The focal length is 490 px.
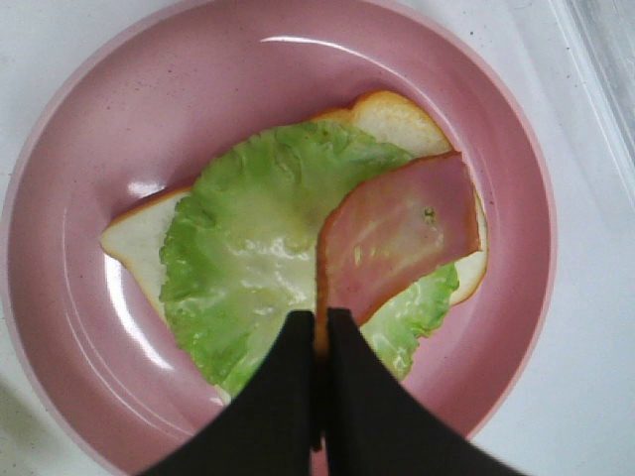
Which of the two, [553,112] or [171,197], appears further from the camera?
[553,112]

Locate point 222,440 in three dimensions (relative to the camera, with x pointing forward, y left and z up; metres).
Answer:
(0.067, 0.013, -0.031)

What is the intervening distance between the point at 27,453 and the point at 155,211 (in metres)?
0.128

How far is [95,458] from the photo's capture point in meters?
0.182

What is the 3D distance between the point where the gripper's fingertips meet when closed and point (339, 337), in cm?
2.2

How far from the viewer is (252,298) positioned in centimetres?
18.3

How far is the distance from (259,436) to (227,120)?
0.150 metres

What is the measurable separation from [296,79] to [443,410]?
0.519ft

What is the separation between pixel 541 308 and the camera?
0.208 meters

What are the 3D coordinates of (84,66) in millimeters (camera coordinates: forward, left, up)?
(160, 75, 48)

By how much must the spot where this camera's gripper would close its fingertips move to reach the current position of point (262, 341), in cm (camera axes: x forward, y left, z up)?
(6.6, 2.0, -1.6)

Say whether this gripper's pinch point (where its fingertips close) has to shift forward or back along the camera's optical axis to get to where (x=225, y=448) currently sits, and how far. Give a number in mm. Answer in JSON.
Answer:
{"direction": "back", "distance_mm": 56}

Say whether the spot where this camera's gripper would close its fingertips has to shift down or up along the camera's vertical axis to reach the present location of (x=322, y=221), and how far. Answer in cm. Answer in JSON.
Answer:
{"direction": "up", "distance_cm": 3.0}

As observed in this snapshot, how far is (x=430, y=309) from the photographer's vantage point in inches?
7.93

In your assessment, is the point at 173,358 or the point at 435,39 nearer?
the point at 435,39

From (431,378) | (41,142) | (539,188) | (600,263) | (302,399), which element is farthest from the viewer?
(600,263)

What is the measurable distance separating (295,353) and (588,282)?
0.209 meters

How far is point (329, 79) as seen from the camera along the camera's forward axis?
0.200m

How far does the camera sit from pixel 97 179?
0.191 m

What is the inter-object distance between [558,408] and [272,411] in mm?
237

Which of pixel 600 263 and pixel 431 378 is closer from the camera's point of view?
pixel 431 378

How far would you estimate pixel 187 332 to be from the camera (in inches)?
7.20

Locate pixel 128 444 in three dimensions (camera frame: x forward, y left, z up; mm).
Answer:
(194, 73, -90)

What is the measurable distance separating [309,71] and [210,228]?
0.075 meters

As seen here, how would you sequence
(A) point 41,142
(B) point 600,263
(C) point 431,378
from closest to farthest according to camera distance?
(A) point 41,142
(C) point 431,378
(B) point 600,263

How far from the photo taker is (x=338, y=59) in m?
0.197

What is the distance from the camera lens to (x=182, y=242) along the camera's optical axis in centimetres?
17.7
